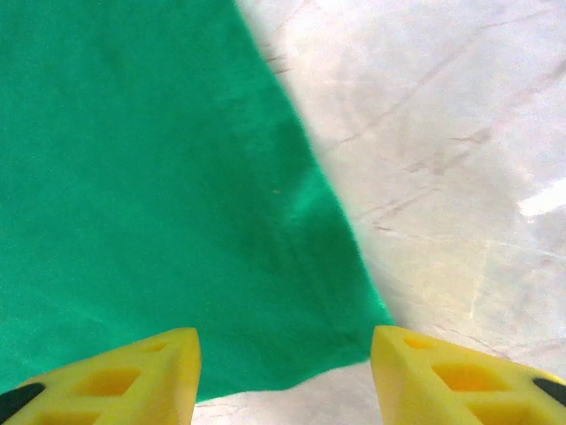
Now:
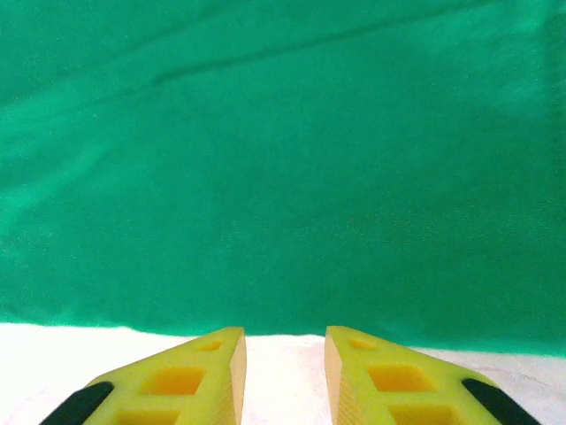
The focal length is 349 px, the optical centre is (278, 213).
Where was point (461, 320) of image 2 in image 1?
[110, 161]
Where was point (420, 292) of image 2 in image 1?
[73, 154]
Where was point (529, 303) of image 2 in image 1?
[131, 110]
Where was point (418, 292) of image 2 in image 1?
[72, 155]
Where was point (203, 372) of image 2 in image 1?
on the gripper
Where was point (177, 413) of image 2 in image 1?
on the gripper
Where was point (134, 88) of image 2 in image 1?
out of view
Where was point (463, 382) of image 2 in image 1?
on the gripper
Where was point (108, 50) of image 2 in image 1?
out of view
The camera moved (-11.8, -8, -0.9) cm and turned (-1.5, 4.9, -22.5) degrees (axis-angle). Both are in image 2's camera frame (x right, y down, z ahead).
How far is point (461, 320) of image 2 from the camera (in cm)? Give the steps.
Match in image 1: (110, 161)
Lens distortion: small
Corrected for the turn = (110, 161) rotated by (1.5, -4.9, 22.5) degrees = (108, 80)
Shift in x = 108 - 461 = -353 px
Pixels from centre = 108 - 278 = -170 px
Depth = (focal length × move right - pixels from centre × move ahead) / shift = (349 × (-11.8) - (-170) × (-0.9)) / (-353) = (-4118.2 - 153) / (-353) = -4271.2 / (-353) = 12.1 cm
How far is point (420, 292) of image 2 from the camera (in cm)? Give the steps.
Match in image 1: (73, 154)
Lens distortion: small
Corrected for the turn = (73, 154) rotated by (1.5, -4.9, 22.5) degrees = (73, 57)
Shift in x = 73 - 420 = -347 px
Pixels from centre = 73 - 278 = -205 px
Depth = (focal length × move right - pixels from centre × move ahead) / shift = (349 × (-11.8) - (-205) × (-0.9)) / (-347) = (-4118.2 - 184.5) / (-347) = -4302.7 / (-347) = 12.4 cm
